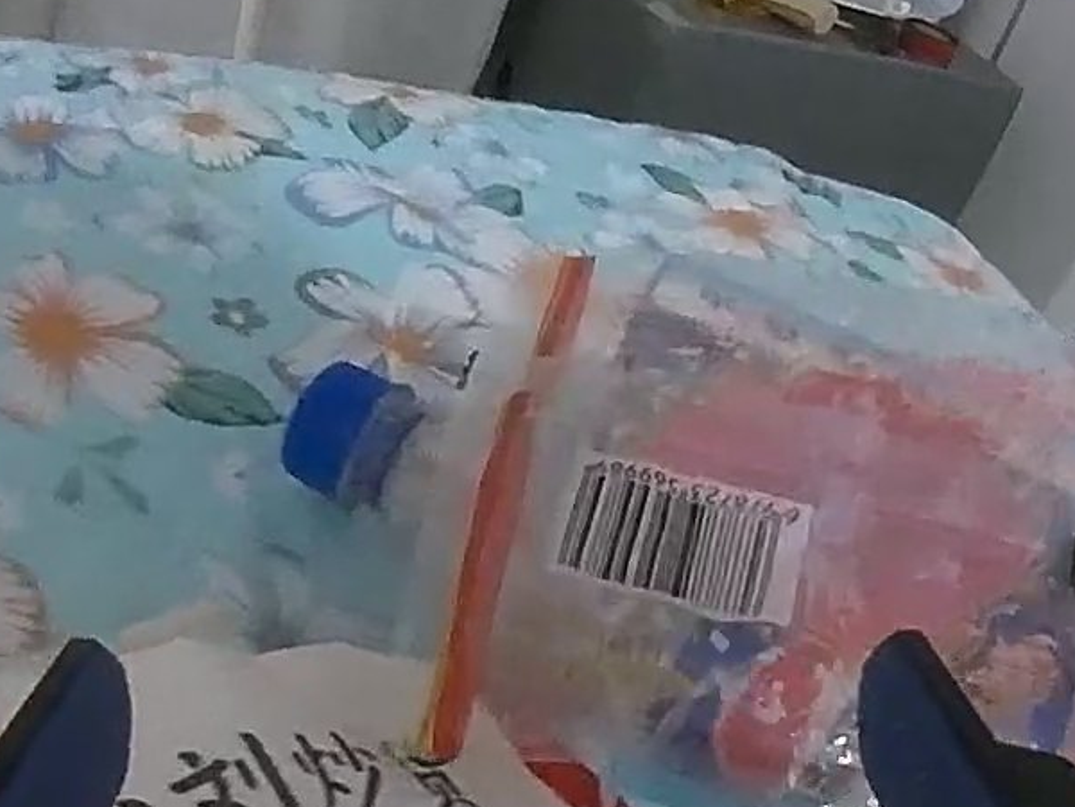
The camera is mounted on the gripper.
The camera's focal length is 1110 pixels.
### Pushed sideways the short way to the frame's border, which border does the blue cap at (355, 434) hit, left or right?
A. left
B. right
A

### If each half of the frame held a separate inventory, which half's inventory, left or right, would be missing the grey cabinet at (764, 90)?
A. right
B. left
B

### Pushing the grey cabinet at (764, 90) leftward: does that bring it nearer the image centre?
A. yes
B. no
A

